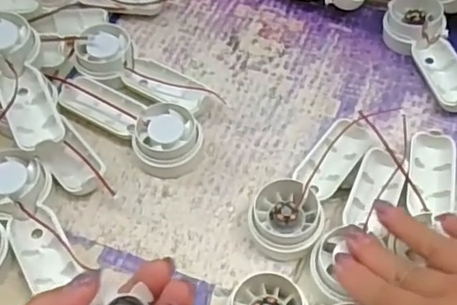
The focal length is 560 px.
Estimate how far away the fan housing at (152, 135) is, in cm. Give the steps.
Edges: (73, 80), (161, 178)
Actual size ≈ 9.4 cm
Apparent size = sqrt((161 - 73)^2 + (178 - 80)^2) = 132 px
Depth = focal length * actual size / apparent size = 560 * 9.4 / 132 = 39.9 cm
